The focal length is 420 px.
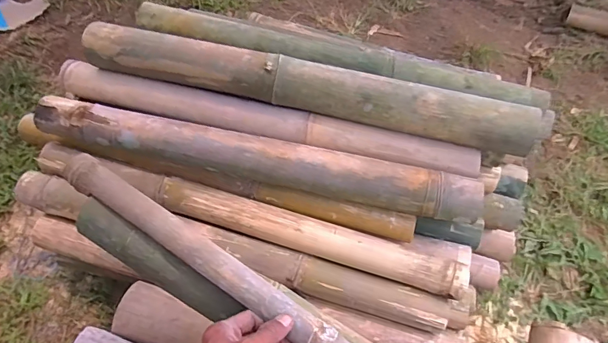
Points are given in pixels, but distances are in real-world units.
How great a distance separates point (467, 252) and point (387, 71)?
0.31 m

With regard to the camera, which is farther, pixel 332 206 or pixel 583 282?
pixel 583 282

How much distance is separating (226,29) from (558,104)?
0.96m

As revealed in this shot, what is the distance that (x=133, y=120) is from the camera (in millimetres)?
650

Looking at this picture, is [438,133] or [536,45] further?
[536,45]

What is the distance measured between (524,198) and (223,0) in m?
0.99

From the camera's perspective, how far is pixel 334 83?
618mm

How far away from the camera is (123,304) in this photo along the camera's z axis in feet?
2.03

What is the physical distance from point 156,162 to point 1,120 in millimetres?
507

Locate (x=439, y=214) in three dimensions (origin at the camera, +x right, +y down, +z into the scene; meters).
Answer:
(0.193, 0.061, 0.602)

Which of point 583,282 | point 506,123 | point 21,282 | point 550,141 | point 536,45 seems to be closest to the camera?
point 506,123

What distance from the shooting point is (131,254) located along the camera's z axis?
1.612 feet

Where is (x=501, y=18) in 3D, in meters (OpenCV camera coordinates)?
(0.660, -0.510, 1.418)

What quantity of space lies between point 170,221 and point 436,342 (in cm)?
41.6

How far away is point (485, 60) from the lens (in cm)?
121.6

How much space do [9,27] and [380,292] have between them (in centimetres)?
115.6

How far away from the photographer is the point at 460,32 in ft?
4.23

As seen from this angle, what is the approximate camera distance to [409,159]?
63.5 centimetres

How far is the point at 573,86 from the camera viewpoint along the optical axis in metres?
1.26

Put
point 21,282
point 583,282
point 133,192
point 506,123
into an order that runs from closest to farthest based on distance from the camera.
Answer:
point 133,192
point 506,123
point 21,282
point 583,282

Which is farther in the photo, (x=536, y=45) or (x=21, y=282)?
(x=536, y=45)

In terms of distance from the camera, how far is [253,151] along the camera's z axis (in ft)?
2.03

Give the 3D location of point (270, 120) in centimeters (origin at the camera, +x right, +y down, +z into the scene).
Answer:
(-5.3, -7.9, 66.3)
